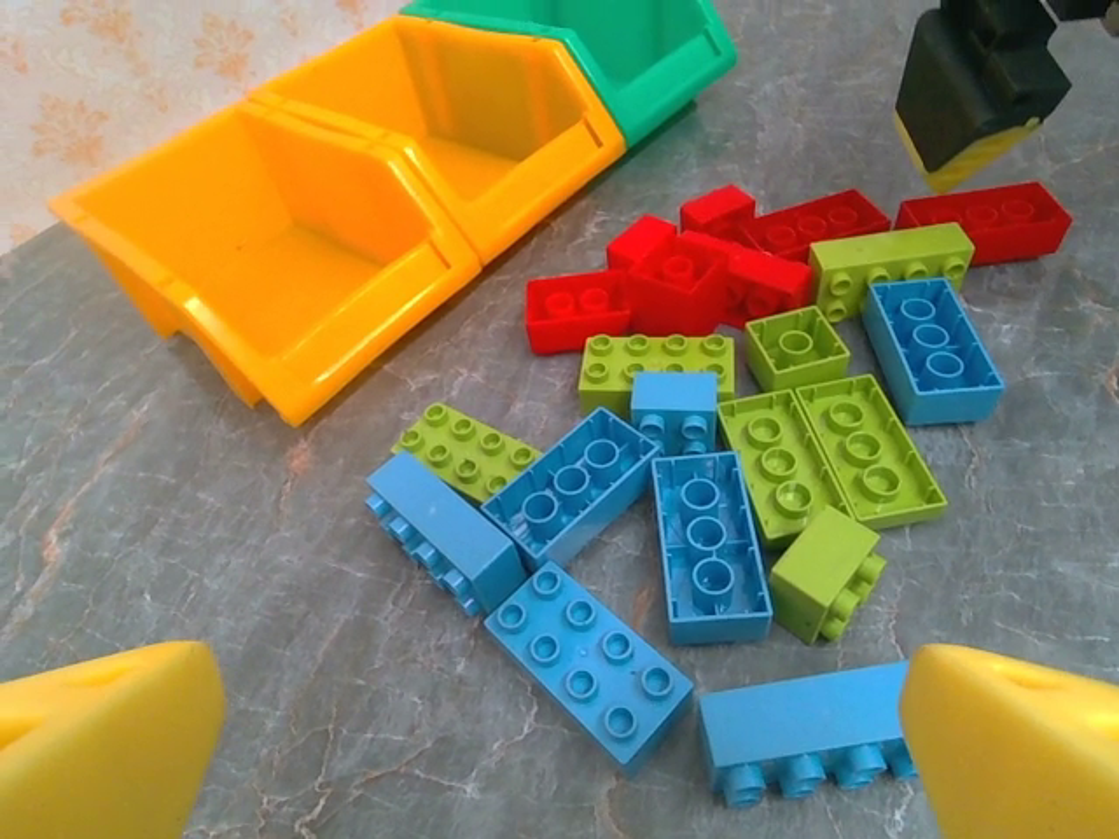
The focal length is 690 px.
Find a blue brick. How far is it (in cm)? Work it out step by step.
Location: (586, 661)
Edge pixels: (521, 588), (663, 730)
Span in pixels = √((663 - 521)² + (730 - 588)²) = 201 px
Physical span ≈ 6.4 cm
Distance from the camera = focal length × physical span / span in pixels = 690 × 6.4 / 201 = 22.0 cm
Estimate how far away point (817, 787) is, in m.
0.199
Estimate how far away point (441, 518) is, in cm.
24.2
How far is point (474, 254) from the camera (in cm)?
33.5
